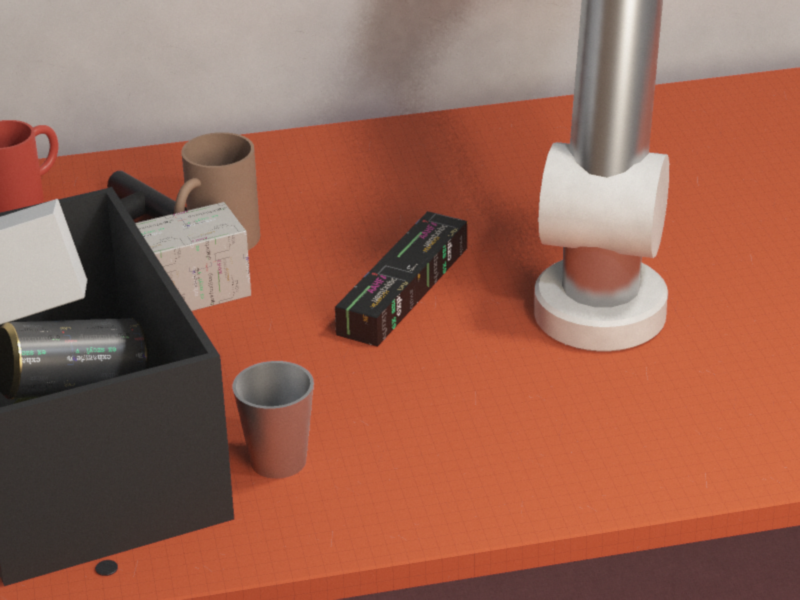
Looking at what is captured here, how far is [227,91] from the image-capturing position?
7.728 ft

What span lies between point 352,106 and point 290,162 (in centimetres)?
22.8

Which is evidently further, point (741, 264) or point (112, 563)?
point (741, 264)

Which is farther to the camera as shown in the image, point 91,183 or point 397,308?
point 91,183

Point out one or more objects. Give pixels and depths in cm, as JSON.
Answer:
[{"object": "can", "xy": [68, 354], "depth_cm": 168.7}, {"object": "cup", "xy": [275, 416], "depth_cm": 168.1}]

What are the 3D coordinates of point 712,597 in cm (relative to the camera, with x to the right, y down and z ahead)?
(44.3, 42.1, 280.4)

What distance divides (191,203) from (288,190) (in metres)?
0.159

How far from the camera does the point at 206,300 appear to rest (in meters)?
1.954

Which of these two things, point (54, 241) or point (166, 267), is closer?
point (54, 241)

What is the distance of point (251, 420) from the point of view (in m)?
1.691

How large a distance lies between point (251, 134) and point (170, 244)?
37.1cm

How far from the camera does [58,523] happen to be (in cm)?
160.9

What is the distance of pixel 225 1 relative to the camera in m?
2.293

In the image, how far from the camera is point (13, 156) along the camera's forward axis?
2.075 metres

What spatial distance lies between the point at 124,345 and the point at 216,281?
0.248 meters

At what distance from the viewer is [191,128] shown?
7.781 ft

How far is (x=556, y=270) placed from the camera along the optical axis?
76.25 inches

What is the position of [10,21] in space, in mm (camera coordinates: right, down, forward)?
(-443, -316, 2250)
